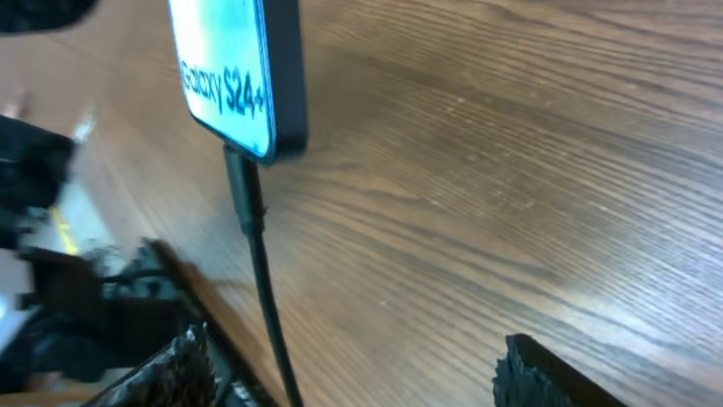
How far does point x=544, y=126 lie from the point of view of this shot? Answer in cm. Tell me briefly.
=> Along the camera's viewing axis, point x=544, y=126 is 28.1 centimetres out.
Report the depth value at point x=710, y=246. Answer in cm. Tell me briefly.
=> The range from the camera to point x=710, y=246 is 21.6 centimetres.
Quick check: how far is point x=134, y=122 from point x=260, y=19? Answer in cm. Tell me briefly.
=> The vector from point x=134, y=122 to point x=260, y=19 has a length of 69.3 centimetres.
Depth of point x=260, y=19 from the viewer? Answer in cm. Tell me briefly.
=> Seen from the camera, point x=260, y=19 lies at a depth of 7.3 centimetres.
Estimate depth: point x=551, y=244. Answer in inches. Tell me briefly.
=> The distance from the camera to point x=551, y=244 is 10.3 inches.
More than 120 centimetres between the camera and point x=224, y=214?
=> No
